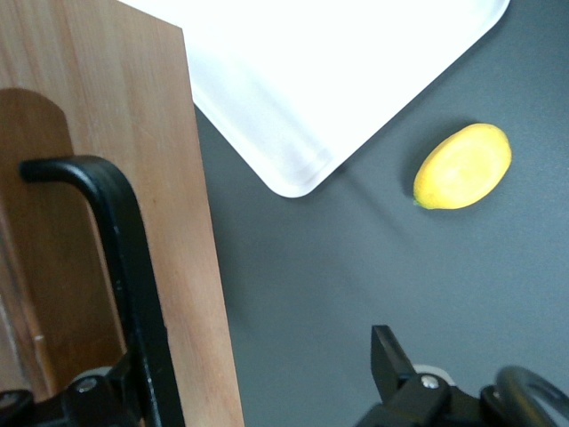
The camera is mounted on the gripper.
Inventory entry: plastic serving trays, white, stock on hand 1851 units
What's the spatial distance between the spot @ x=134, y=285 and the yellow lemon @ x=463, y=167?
258 mm
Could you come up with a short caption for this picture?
A lone lemon rests on a gray surface near a white tray and a piece of wood.
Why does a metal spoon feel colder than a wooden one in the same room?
Metal conducts heat away from your hand faster than wood does, so it feels colder even at the same temperature.
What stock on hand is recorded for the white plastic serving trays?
The recorded stock on hand is 1851 units.
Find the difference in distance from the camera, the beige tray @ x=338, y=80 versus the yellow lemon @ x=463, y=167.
47 mm
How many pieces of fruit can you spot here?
There is one piece of fruit.
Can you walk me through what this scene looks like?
A yellow lemon sits on a plain gray surface, with the corner of a white tray above and to its left. A light brown wooden piece fills the left side. Black mechanical parts, including a curved bar, show along the left and bottom edges.
